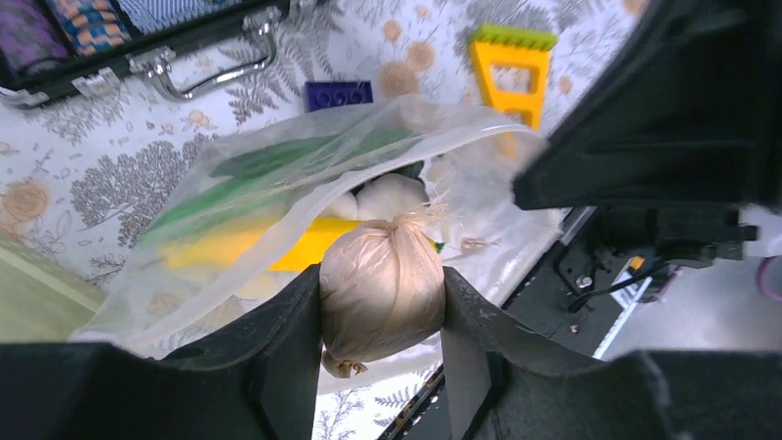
To grasp the blue brick at 337,94, the jaws have to slide left.
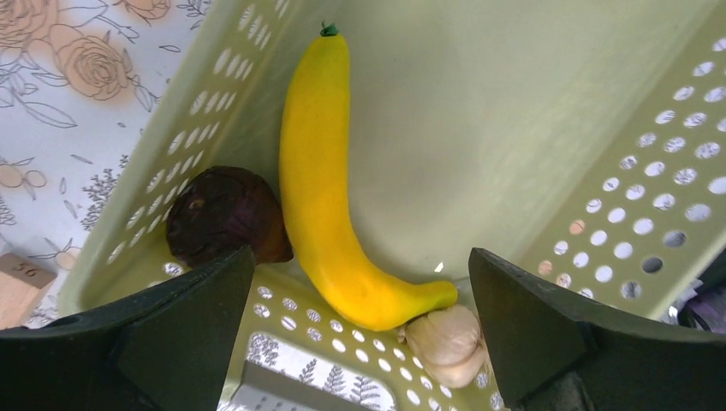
To grasp the green basket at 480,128, the jaws have to slide right.
